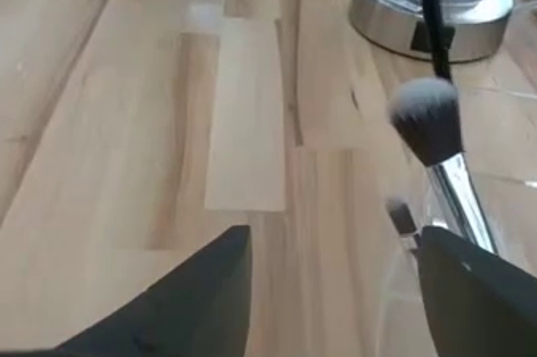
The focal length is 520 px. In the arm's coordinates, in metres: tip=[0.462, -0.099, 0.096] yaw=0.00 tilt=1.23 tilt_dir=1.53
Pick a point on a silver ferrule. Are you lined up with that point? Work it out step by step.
Silver ferrule: pixel (463, 200)
Spot straight below the gripper: below the picture
Gap right in the picture ≈ 0.049 m
Gap up in the picture ≈ 0.048 m
Picture right, in the arm's axes = (cos(yaw), sin(yaw)) = (cos(0.00), sin(0.00)) = (1.000, 0.000)
Picture up, in the arm's axes = (-sin(yaw), cos(yaw)) = (0.000, 1.000)
Move = gap right · picture right + gap up · picture up = 0.049 · (1.000, 0.000) + 0.048 · (0.000, 1.000) = (0.049, 0.048) m
New position = tip + move = (0.462, -0.099) + (0.049, 0.048) = (0.511, -0.051) m
Length of the move = √(0.049² + 0.048²) = 0.069 m
Lined up (within 0.02 m)? 0.069 ≥ 0.02, so no
